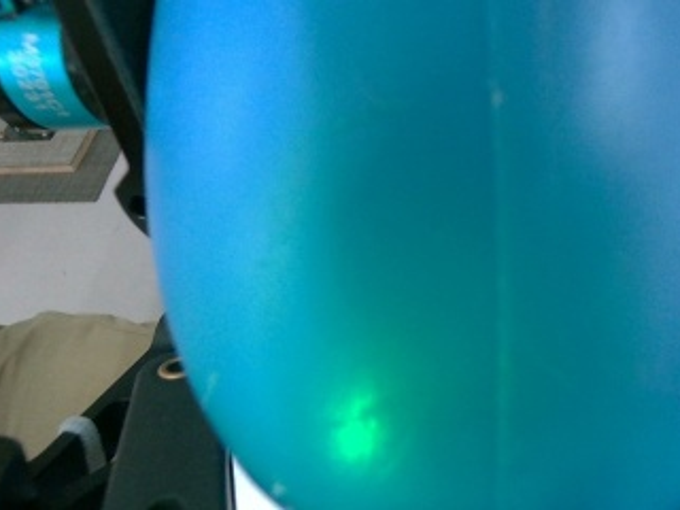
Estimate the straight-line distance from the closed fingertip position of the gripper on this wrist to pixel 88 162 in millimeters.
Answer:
1720

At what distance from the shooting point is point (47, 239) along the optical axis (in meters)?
1.373

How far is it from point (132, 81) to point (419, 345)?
0.040 metres

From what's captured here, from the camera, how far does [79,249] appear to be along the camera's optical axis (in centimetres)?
133.4

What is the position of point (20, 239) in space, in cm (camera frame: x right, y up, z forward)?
(-93.2, 4.7, 138.3)

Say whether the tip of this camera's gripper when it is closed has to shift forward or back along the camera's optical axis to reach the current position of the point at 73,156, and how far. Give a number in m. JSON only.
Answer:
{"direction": "forward", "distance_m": 1.485}

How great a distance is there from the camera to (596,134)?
43mm

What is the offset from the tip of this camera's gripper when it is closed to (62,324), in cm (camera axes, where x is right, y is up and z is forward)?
(-27.9, -5.8, 33.9)

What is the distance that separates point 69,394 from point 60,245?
111.6 cm

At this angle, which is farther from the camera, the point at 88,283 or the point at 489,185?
the point at 88,283

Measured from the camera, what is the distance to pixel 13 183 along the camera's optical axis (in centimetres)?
153.5

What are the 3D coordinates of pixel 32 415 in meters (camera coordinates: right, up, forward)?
(-0.254, -0.133, 0.391)

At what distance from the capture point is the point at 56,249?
134.3cm

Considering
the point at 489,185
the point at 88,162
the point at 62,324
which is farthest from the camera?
the point at 88,162

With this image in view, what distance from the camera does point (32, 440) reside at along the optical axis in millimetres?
384

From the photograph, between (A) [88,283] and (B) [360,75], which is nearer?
(B) [360,75]

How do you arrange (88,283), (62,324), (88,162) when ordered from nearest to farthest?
(62,324) → (88,283) → (88,162)

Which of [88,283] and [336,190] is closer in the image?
[336,190]

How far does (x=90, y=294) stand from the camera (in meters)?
1.234

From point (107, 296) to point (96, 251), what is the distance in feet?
0.576

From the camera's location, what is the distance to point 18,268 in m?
1.310

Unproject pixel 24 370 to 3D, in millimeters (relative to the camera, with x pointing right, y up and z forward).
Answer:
(-272, -100, 409)

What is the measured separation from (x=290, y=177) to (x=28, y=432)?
448 mm

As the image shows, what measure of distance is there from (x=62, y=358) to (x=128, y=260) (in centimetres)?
93.9

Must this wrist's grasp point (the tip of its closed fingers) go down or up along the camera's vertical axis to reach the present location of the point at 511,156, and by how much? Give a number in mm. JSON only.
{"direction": "up", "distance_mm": 18}

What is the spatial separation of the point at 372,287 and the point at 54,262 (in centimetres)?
149.8

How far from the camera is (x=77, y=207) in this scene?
1.446 meters
